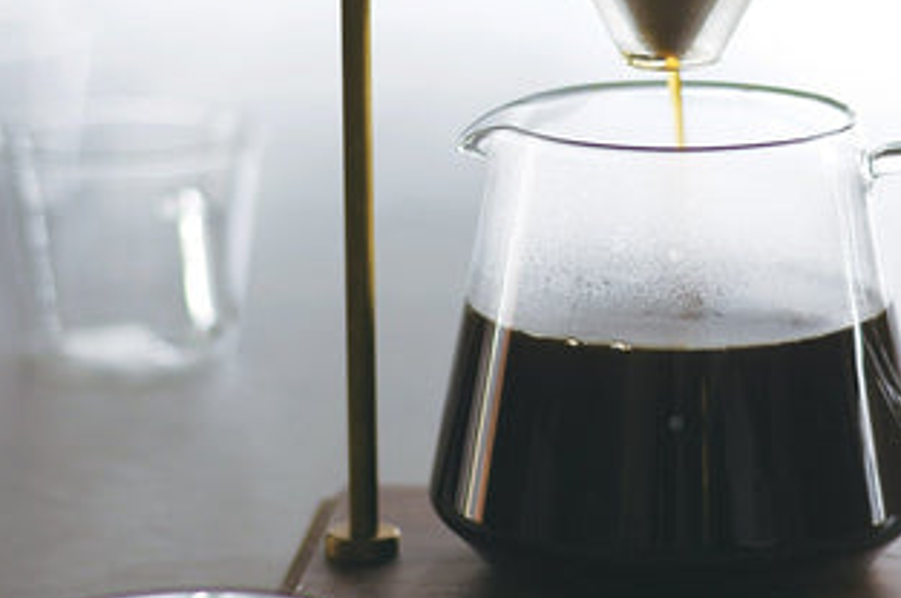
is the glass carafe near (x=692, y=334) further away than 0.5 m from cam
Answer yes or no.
yes
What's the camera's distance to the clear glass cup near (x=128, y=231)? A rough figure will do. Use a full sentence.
Along the camera's viewing axis, the clear glass cup near (x=128, y=231) is 104 cm out.
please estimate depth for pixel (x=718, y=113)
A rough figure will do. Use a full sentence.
Pixel (x=718, y=113) lies at roughly 87 cm from the camera.
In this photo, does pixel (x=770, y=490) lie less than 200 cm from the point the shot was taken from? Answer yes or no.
yes
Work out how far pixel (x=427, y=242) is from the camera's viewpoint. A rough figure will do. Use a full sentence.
From where the picture was taken, pixel (x=427, y=242) is about 119 cm away.
